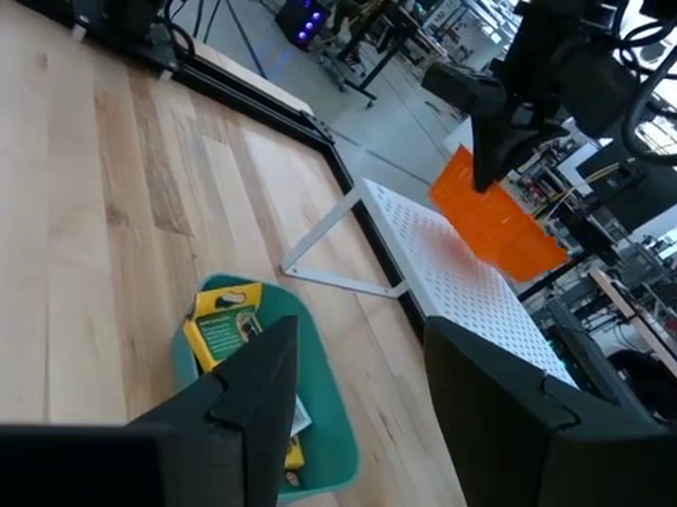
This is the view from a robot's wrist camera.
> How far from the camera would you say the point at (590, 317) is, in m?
3.04 meters
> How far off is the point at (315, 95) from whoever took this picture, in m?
4.16 meters
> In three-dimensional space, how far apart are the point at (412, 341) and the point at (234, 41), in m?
3.70 meters
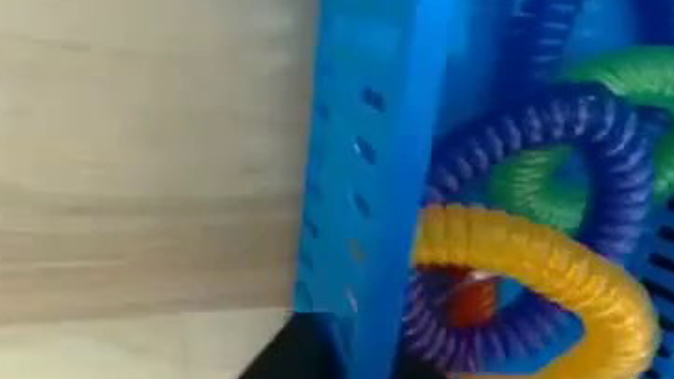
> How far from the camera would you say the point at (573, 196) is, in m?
0.12 meters
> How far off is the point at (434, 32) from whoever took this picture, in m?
0.06 meters
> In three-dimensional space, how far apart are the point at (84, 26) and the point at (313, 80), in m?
0.04 meters
